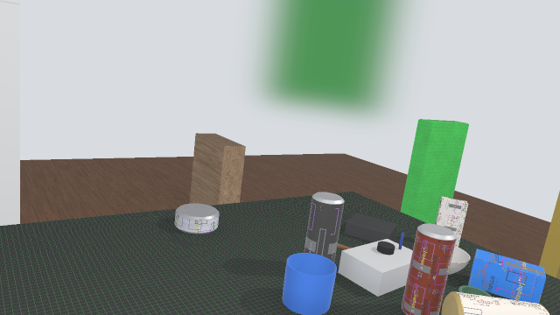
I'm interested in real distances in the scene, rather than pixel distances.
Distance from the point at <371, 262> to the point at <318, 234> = 9.6 centimeters
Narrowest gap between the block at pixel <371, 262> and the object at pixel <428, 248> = 3.6 centimeters
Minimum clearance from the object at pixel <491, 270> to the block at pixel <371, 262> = 7.9 centimeters
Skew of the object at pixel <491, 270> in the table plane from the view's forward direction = 63°
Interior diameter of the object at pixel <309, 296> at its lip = 7.0 centimeters
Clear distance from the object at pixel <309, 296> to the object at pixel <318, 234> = 4.3 centimeters
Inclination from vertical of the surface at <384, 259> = 90°
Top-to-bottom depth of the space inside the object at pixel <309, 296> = 5.7 centimeters
